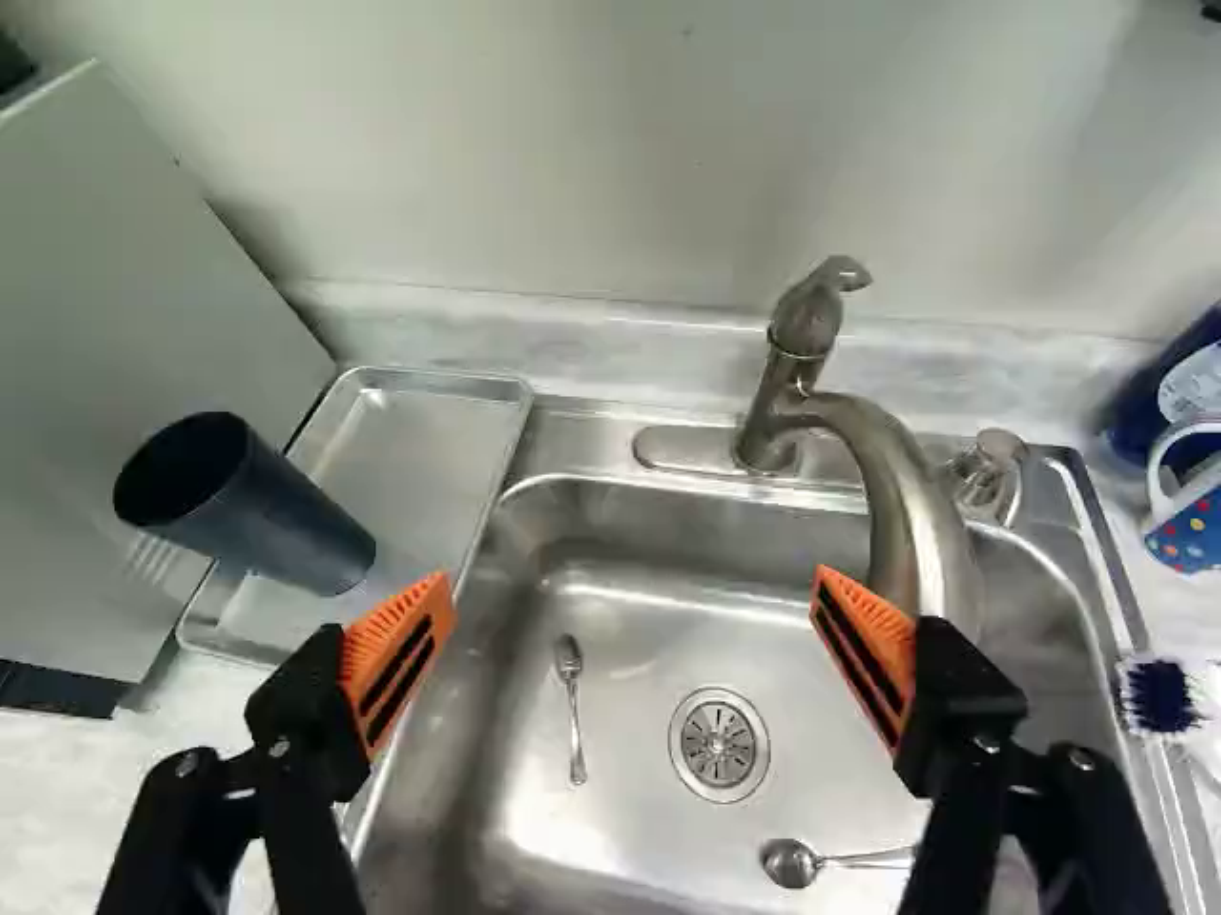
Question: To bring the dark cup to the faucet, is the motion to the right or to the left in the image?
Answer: right

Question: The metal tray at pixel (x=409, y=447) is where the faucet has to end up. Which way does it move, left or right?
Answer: left

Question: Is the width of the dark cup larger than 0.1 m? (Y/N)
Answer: N

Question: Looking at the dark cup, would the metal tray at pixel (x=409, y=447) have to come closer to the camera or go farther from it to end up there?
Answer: closer

